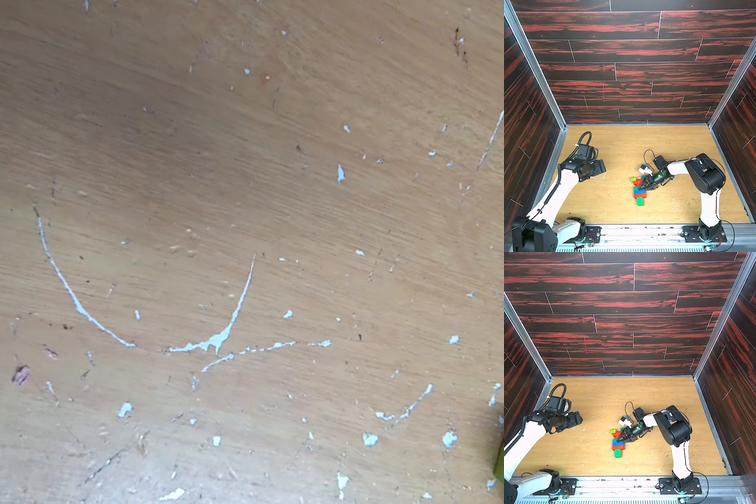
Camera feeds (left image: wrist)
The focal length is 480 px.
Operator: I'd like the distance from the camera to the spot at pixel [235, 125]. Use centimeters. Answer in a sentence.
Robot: From where the picture was taken, the spot at pixel [235, 125] is about 23.2 centimeters away.
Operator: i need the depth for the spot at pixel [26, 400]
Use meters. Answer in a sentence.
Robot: The range from the camera to the spot at pixel [26, 400] is 0.205 meters.
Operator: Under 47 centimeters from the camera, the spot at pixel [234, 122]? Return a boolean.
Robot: true
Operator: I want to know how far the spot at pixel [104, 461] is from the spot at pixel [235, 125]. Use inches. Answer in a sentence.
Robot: Between the spot at pixel [104, 461] and the spot at pixel [235, 125], the distance is 6.3 inches.
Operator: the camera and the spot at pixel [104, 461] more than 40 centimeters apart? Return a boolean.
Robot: false
